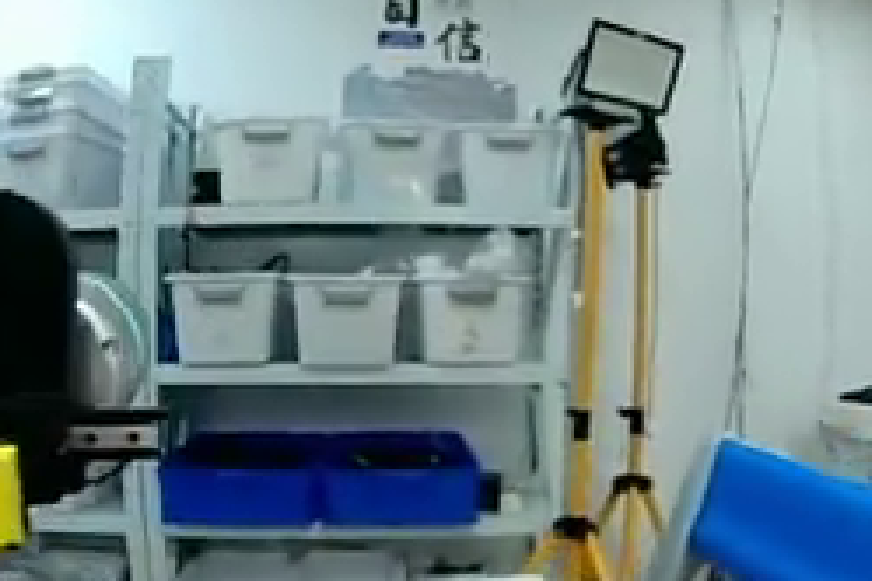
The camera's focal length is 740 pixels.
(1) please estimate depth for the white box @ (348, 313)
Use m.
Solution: 1.815 m
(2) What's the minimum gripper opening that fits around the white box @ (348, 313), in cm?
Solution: 25.4 cm
